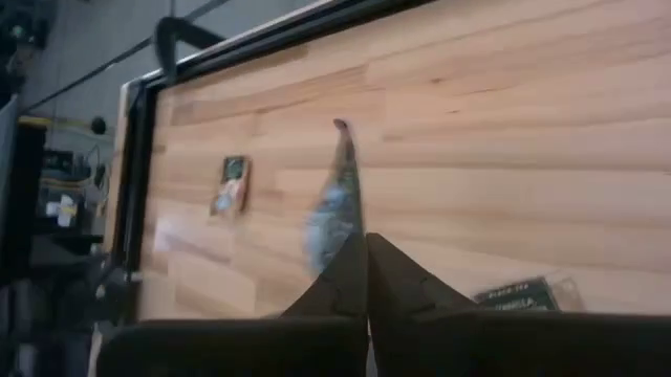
Query: From the camera's point of view, which is nearer: the surface at (470, 190) or the surface at (59, 216)? Tell me briefly.
Result: The surface at (470, 190) is the nearer one.
Query: What's the length of the vector from the surface at (470, 190) to the surface at (203, 151) in metres? Tell me briefly.
Result: Somewhere around 0.36 m.
Query: I'd like the distance from the camera to the surface at (154, 63). (Unit: metres) Tell me briefly.
Result: The depth is 2.66 m.
Query: Report the point-to-point distance between the surface at (59, 216) and the surface at (488, 100). (Unit: metres) Tell me briefly.
Result: Somewhere around 4.29 m.
